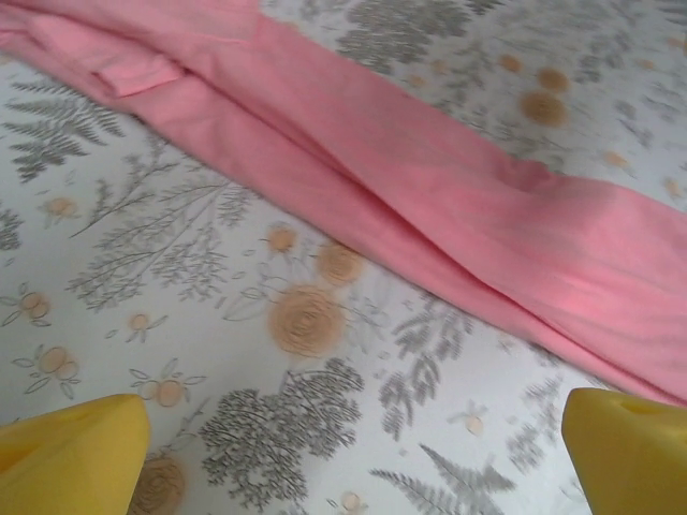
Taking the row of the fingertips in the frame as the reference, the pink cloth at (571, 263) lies above it.
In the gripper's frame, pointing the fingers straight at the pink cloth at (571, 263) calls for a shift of 142 mm right and 48 mm down.
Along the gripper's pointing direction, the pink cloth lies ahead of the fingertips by 170 mm.
